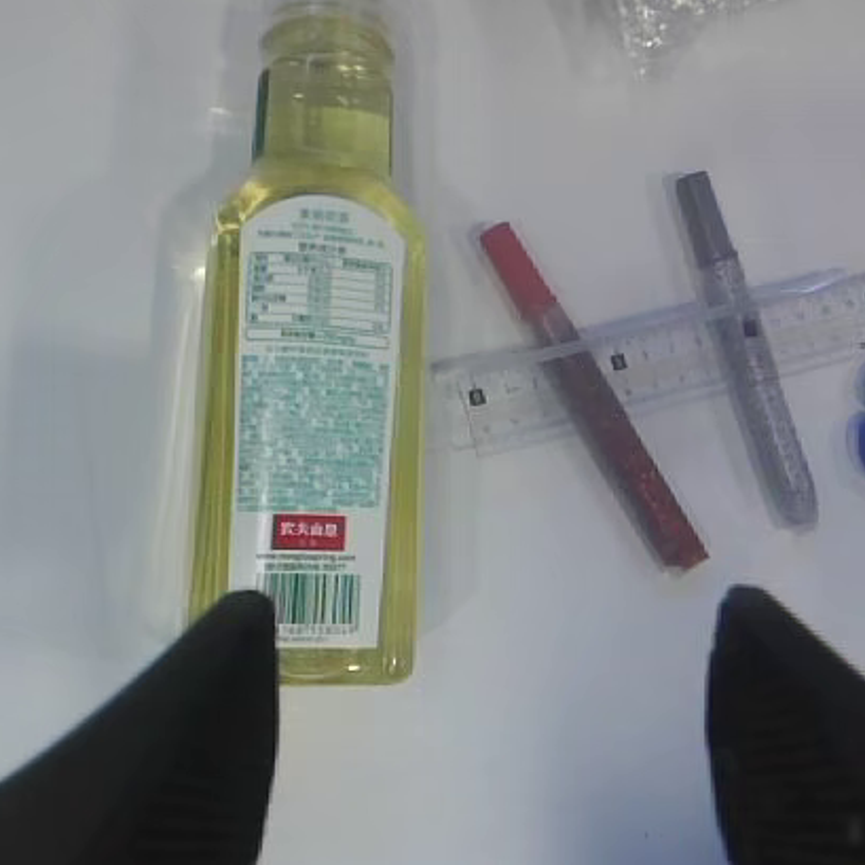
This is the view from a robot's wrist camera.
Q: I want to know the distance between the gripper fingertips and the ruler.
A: 21.4cm
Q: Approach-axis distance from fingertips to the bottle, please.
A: 16.1cm
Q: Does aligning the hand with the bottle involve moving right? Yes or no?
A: no
